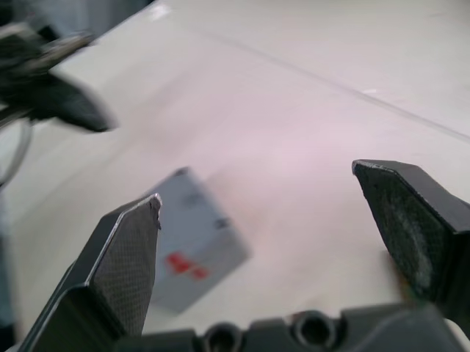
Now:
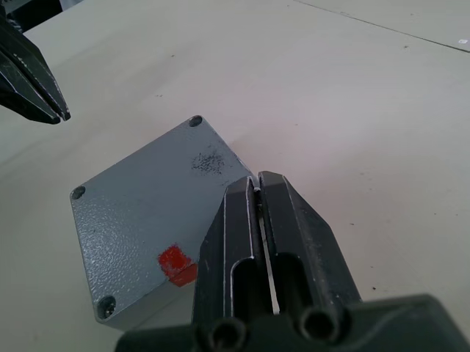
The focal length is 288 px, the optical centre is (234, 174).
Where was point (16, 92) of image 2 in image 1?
moved
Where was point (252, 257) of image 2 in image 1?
on the gripper
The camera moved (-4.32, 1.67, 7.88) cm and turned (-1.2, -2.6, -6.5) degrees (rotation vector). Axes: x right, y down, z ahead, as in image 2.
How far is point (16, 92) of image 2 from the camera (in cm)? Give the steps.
Match in image 1: it moved, so can't triangulate
Estimated depth ≈ 12.3 cm
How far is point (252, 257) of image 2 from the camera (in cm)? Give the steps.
Match in image 1: it moves with the camera, so can't triangulate
Estimated depth ≈ 6.5 cm
